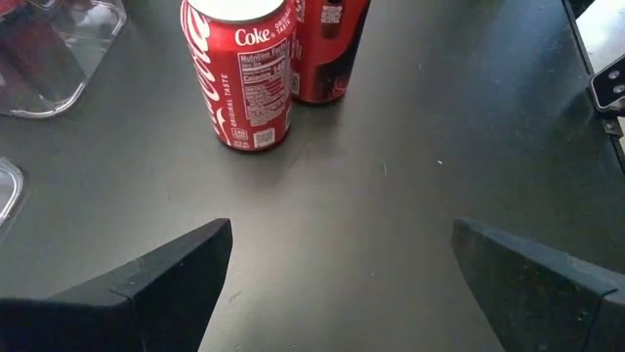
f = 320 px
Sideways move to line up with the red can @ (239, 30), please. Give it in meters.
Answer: 0.049 meters left
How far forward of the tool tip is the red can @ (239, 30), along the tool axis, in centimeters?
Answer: 8.0 centimeters
